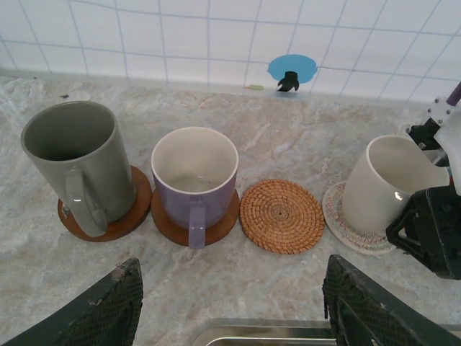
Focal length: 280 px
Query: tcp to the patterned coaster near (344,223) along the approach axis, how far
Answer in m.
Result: Close to 0.215 meters.
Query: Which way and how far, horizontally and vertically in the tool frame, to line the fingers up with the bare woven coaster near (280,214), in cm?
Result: To line the gripper up with the bare woven coaster near (280,214) in its own frame, it should move 6.2 centimeters to the right and 13.6 centimeters down.
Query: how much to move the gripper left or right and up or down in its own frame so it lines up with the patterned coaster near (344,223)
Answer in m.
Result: Aligning the claw with the patterned coaster near (344,223) in the gripper's own frame takes 0.142 meters to the right and 0.144 meters down.
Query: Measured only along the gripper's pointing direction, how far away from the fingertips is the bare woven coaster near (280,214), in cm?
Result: 22.4 centimeters forward.
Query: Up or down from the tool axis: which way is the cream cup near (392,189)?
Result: In the gripper frame, pointing straight at the cream cup near (392,189) requires the gripper to move down.
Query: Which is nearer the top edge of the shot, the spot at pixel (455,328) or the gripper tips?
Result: The gripper tips are nearer the top of the shot than the spot at pixel (455,328).
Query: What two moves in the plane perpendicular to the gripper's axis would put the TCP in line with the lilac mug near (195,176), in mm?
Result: To center the lilac mug near (195,176) on the tool axis, the gripper moves 45 millimeters to the left and 94 millimeters down.
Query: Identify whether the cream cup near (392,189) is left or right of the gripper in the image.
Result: Right, judging by the image.
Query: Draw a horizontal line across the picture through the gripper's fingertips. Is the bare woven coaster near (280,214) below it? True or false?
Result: False.
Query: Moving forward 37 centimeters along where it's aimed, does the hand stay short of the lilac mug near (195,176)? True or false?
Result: False
